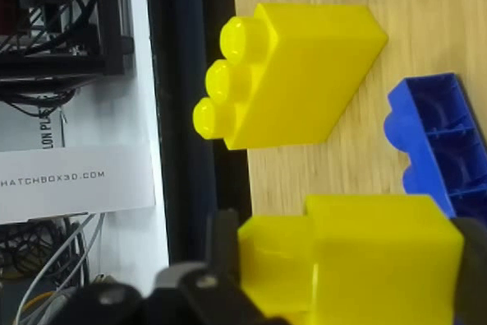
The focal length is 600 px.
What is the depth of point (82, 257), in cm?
105.5
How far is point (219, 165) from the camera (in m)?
0.674
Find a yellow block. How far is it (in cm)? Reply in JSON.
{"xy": [300, 48], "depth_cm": 35.2}
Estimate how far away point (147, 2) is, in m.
0.667
